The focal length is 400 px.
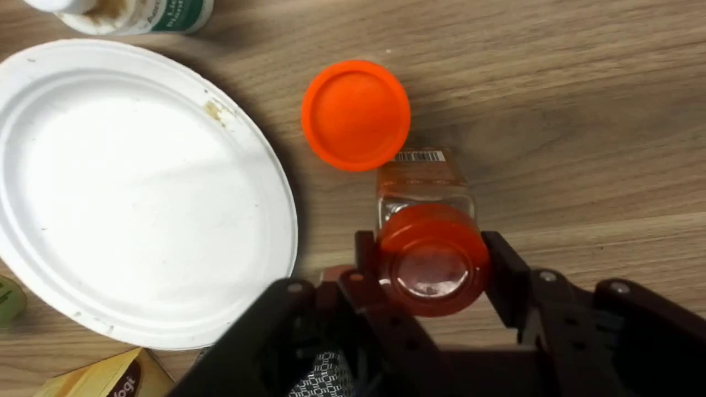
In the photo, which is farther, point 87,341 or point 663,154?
point 87,341

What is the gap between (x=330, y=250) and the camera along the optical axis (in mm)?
282

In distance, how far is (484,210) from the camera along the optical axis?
0.260m

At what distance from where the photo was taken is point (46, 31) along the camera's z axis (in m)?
0.238

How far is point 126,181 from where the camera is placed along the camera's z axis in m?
0.272

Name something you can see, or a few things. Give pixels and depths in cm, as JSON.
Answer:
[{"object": "box", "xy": [113, 375], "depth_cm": 31.0}]

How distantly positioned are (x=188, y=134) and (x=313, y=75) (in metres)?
0.088

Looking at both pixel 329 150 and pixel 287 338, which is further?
pixel 329 150

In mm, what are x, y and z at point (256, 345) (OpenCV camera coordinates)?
(-23, 34, 94)

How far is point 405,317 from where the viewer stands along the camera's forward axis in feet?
0.320

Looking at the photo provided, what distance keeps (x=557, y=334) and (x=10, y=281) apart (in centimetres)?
38.9

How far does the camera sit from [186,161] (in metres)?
0.262

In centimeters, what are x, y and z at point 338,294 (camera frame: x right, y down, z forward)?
(-0.5, 2.9, 12.3)

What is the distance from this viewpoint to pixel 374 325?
0.094 metres

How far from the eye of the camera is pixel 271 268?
270 millimetres

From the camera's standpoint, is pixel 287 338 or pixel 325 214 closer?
pixel 287 338

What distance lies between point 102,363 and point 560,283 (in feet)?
1.193

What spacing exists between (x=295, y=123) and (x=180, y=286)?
155 mm
